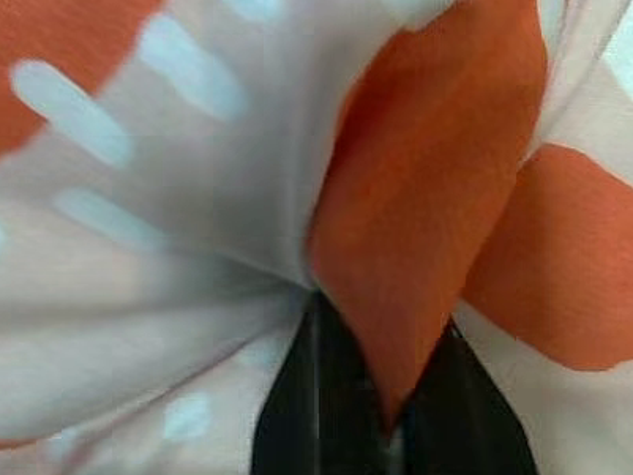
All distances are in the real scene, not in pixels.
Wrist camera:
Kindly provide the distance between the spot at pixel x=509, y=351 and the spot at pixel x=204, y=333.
roughly 48 millimetres
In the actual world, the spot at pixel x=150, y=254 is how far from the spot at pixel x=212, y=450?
roughly 37 millimetres
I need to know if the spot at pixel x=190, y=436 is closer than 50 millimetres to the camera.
no
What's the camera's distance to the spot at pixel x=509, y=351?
roughly 99 millimetres
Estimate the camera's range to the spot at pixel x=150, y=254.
roughly 94 millimetres
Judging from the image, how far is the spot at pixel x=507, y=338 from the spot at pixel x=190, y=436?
roughly 55 millimetres
